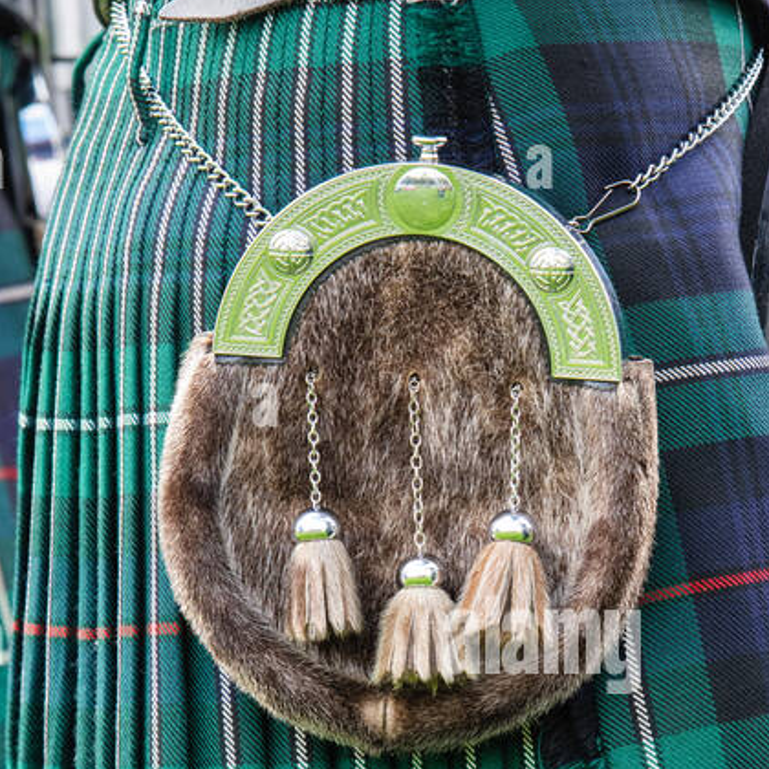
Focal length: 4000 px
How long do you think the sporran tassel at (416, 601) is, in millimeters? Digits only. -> 111
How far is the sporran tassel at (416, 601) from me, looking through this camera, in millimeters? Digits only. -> 1447
